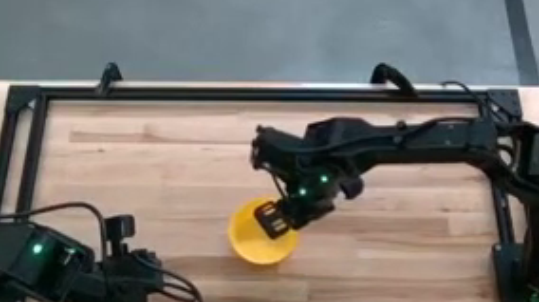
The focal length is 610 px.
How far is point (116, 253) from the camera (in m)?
0.851
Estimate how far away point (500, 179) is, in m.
0.719
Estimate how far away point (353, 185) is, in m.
0.987
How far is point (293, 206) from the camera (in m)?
0.950
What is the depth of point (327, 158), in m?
0.806
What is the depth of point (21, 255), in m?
0.690
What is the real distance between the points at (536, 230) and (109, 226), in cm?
59.5
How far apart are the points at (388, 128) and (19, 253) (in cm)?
47.5
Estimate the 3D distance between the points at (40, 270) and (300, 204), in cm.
41.0
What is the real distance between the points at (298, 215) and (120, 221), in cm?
27.9
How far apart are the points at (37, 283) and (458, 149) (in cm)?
51.7
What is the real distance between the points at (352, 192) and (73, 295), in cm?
47.7
